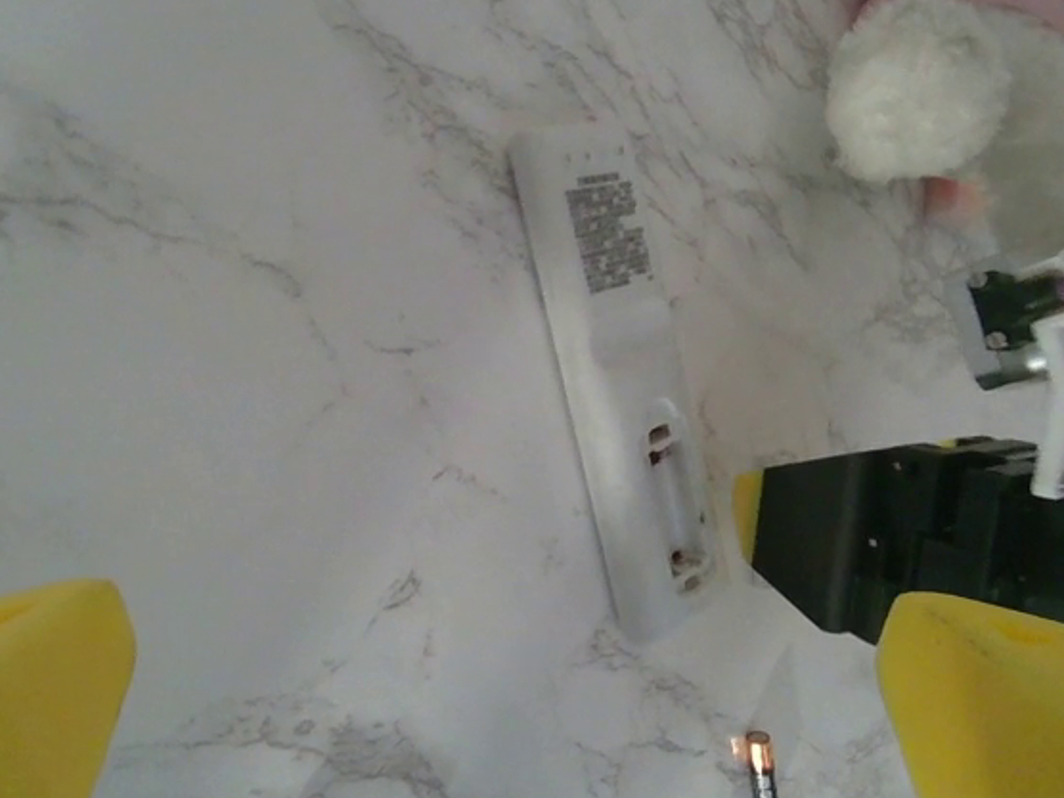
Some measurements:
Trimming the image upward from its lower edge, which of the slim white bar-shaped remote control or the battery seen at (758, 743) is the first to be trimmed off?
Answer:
The battery
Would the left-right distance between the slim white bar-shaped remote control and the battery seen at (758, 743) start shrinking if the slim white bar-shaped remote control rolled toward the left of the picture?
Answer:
No
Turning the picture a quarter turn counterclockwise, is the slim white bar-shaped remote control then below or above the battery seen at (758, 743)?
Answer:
Below
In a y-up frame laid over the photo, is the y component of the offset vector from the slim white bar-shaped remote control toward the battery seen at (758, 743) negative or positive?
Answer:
Negative
